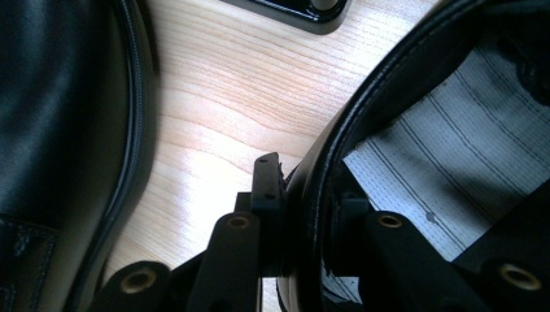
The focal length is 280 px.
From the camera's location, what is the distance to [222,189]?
160 mm

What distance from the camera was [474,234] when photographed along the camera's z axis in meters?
0.118

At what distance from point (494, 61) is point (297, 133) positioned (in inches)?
3.47

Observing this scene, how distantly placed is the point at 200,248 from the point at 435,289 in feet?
0.448

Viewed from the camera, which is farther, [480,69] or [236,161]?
[236,161]

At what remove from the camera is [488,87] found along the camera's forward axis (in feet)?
0.372

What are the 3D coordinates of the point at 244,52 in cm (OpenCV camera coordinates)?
(-1.7, -5.7, 15.6)

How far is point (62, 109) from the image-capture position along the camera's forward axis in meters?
0.118

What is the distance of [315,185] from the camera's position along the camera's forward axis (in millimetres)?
71

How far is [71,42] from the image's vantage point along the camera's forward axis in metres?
0.119

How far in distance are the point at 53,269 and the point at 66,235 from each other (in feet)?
0.050

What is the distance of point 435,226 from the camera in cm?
12.3

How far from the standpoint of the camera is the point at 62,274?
130mm

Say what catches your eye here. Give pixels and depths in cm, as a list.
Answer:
- striped insole (454,161): 11.9 cm
- leather wall (318,176): 7.1 cm

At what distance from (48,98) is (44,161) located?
1.04 inches

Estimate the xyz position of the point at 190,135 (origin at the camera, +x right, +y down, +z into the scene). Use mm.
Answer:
(-49, -11, 163)
